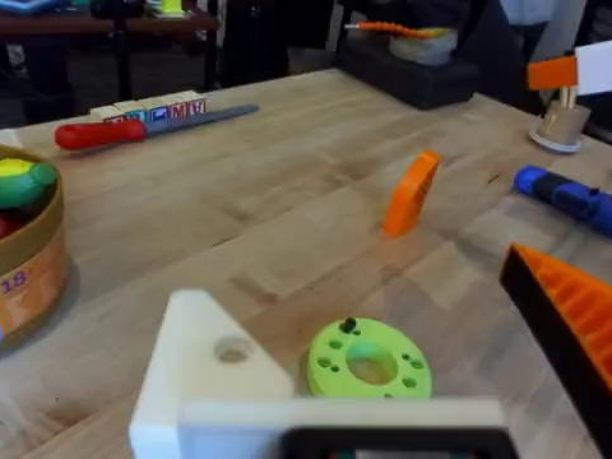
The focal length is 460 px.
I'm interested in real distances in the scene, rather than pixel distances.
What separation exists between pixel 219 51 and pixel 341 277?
9.141 feet

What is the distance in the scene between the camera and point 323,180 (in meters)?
0.577

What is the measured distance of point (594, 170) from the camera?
0.745m

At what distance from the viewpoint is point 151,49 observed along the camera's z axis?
3.423 m

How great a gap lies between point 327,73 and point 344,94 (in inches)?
4.47

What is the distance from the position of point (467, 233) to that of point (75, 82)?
9.493 ft

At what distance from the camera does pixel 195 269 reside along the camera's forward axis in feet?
1.344

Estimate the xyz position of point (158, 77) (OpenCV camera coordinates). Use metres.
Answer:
(-0.974, -1.006, 3.049)

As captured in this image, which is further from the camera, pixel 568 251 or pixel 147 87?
pixel 147 87

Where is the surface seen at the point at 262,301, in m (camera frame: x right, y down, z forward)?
(-0.038, 0.061, 0.393)

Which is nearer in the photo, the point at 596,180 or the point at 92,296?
the point at 92,296

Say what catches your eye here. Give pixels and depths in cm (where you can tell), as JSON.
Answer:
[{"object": "tan bucket", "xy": [1, 286], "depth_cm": 27.1}, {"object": "lime-green ring", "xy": [369, 364]}, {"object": "bare white holder", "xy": [205, 370], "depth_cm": 10.2}, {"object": "blue screwdriver", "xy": [607, 216], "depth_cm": 56.5}, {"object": "red-handled screwdriver", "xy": [156, 128], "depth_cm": 59.7}]

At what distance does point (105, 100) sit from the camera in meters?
2.648

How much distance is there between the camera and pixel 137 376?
1.030 ft

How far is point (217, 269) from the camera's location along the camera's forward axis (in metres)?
0.414

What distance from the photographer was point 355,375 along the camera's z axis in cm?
34.1

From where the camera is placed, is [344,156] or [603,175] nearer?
[344,156]

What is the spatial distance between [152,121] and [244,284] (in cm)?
30.9
